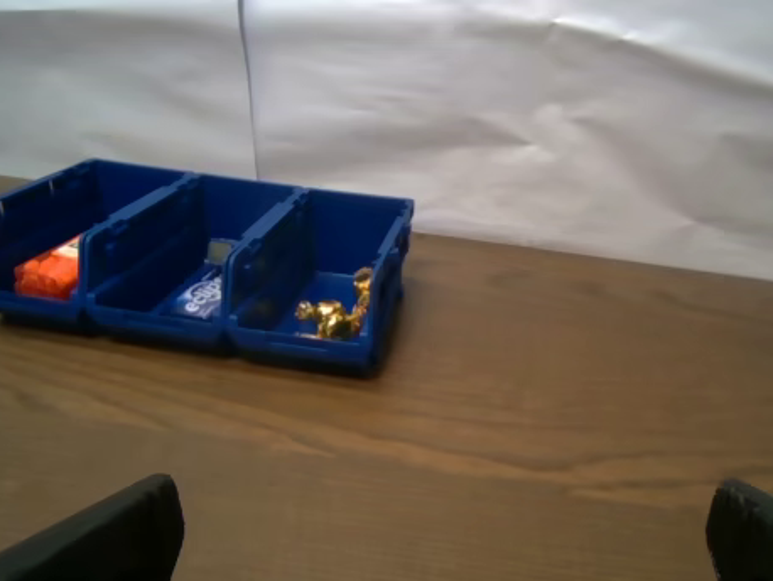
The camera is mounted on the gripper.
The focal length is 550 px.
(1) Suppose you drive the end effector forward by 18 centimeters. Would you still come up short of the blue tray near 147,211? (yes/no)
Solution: Yes
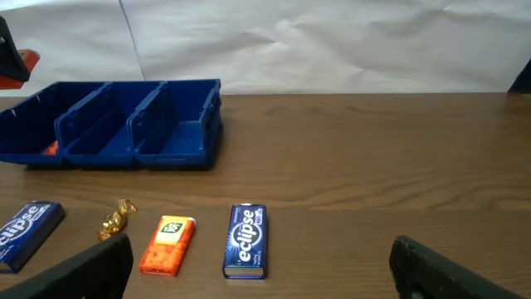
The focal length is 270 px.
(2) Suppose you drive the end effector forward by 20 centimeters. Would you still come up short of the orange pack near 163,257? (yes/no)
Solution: No
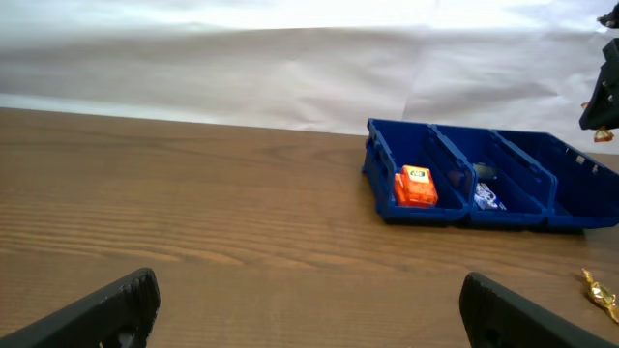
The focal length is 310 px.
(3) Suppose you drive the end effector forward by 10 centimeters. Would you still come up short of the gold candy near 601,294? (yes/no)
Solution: Yes
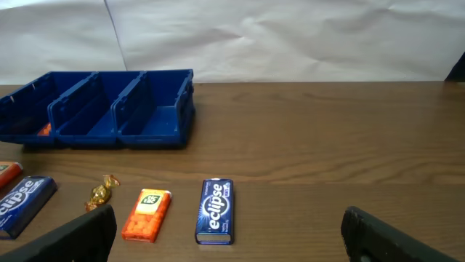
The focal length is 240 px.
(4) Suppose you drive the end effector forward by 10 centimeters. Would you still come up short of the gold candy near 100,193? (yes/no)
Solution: Yes
